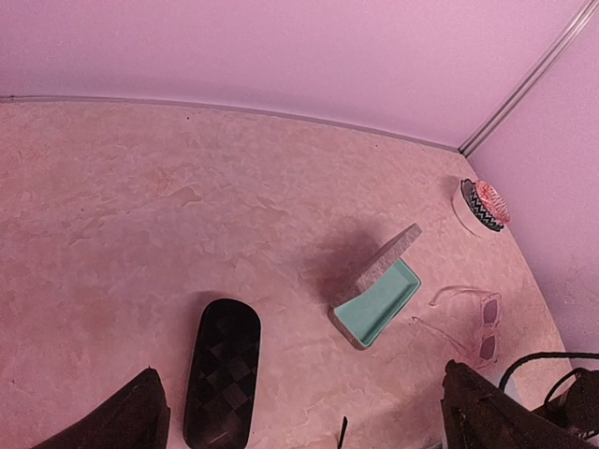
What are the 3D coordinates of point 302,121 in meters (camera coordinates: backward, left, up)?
(-0.617, -0.004, 0.200)

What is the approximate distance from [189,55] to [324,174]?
0.979 ft

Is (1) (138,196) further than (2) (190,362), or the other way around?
(1) (138,196)

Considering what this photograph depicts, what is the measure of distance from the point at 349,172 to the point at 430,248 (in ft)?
0.65

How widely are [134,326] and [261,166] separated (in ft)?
0.98

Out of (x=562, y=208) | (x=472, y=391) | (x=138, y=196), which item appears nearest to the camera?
(x=472, y=391)

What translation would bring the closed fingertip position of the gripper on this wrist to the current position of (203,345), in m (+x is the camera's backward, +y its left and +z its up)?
(-0.192, 0.092, -0.062)

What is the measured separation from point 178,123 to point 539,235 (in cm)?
88.4

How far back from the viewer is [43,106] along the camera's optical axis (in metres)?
0.38

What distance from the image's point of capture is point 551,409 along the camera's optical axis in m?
0.24

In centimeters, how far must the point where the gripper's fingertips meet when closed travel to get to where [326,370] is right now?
28.4

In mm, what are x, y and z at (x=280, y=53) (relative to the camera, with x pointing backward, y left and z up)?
(-510, 35, 291)

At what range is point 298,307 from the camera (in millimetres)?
387

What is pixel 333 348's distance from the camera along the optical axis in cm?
37.2

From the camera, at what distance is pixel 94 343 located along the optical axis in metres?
0.27

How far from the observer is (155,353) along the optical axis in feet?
0.95

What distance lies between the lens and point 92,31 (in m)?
0.36

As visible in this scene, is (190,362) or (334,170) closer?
(190,362)

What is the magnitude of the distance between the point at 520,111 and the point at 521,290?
0.50 meters

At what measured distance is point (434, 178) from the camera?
0.71m

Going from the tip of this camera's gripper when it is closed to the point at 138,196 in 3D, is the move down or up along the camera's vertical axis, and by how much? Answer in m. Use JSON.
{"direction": "up", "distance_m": 0.086}

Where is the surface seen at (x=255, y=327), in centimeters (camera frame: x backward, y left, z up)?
(-32.2, 4.6, -10.4)

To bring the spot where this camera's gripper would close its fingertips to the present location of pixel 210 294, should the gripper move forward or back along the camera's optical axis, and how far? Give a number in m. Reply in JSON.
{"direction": "forward", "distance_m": 0.257}

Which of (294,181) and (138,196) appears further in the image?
(294,181)

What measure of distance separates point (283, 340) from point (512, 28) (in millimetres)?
792

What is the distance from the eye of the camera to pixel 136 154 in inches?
16.20

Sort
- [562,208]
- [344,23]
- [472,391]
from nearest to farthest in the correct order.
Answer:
1. [472,391]
2. [344,23]
3. [562,208]
